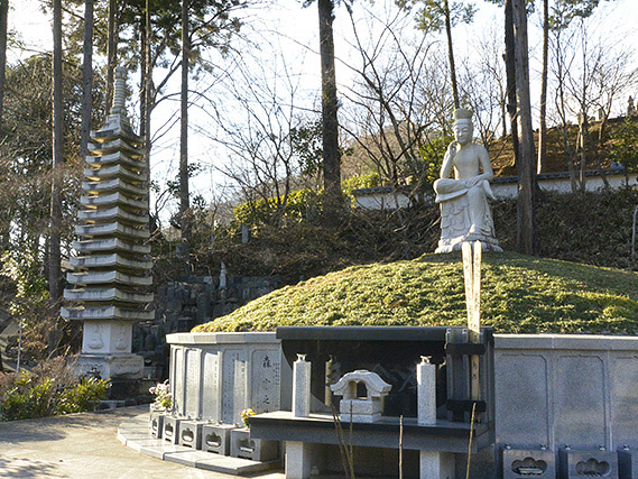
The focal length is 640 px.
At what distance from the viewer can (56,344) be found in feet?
54.5

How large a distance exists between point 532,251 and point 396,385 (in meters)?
11.3

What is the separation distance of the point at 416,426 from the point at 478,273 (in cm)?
162

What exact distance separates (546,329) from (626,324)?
1.09 meters

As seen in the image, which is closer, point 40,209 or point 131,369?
point 131,369

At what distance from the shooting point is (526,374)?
6.77 m

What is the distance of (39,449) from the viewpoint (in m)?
8.26

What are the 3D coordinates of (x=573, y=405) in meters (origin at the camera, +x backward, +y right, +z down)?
(-6.71, 2.66, 1.73)

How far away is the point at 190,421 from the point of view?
8.52 m

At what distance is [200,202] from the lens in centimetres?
2284

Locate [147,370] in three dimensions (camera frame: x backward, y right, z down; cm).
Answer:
(-1549, -412, 315)

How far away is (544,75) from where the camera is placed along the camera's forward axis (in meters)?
22.4

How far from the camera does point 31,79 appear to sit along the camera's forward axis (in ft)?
81.6

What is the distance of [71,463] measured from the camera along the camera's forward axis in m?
7.41

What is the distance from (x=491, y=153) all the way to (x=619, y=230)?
25.4ft

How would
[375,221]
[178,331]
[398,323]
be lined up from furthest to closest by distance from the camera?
[375,221] → [178,331] → [398,323]

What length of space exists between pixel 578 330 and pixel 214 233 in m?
16.0

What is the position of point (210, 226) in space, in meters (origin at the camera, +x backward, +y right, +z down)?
(-23.17, -3.91, -0.48)

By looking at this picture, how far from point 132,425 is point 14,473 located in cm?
332

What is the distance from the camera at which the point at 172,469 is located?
7225 millimetres

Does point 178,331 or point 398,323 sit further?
point 178,331

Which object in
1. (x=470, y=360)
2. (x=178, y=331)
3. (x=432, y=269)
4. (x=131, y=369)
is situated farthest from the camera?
(x=178, y=331)

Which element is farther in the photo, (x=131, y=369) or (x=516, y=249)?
(x=516, y=249)
